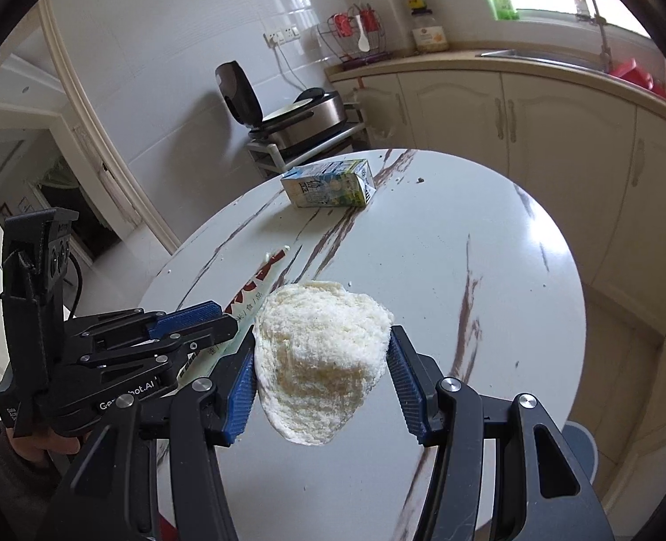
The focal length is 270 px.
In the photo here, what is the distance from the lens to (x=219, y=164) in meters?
1.04

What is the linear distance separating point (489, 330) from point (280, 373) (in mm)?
149

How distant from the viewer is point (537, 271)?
0.18 m

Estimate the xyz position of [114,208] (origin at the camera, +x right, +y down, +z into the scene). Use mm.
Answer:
(-3225, -906, 3029)

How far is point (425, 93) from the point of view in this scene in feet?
2.58

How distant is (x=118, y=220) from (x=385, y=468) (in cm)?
449.8

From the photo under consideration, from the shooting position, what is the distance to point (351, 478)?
13.1cm

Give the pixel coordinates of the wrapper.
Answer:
[256,293]

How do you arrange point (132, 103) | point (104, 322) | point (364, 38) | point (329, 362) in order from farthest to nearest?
1. point (364, 38)
2. point (132, 103)
3. point (104, 322)
4. point (329, 362)

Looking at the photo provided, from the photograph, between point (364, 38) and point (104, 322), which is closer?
point (104, 322)

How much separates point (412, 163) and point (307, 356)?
0.35m

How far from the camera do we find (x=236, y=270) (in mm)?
319

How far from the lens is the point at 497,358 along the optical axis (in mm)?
152

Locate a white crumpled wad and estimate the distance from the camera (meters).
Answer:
(320, 355), 0.094 meters

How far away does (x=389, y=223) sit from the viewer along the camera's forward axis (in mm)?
287

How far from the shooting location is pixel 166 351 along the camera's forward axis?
13.2 centimetres

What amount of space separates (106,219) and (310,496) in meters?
4.50

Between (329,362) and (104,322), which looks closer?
(329,362)

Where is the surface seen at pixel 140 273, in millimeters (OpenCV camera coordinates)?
(-1985, 45, 2326)
